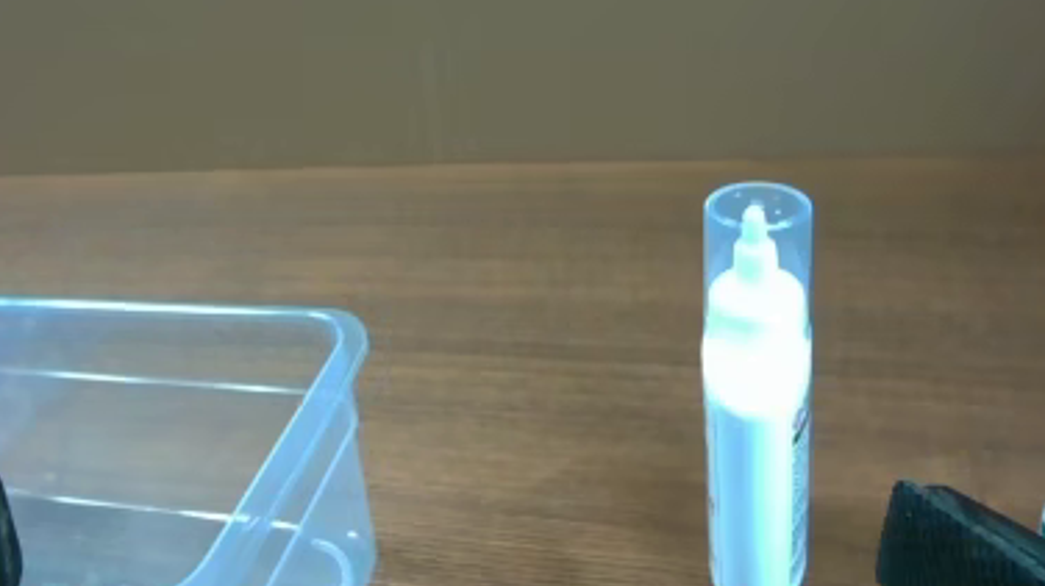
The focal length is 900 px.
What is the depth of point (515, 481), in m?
0.37
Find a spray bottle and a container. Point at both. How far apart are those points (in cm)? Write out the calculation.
Spray bottle: at (754, 212), depth ≈ 24.9 cm
Container: at (157, 417), depth ≈ 34.4 cm
Gap in the image plane ≈ 21.5 cm
Depth gap = 34.4 − 24.9 = 9.5 cm
Distance = √(gap in the image plane² + depth gap²) = √(21.5² + 9.5²) = 23.5 cm
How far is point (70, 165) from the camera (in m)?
0.76
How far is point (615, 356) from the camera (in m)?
0.43
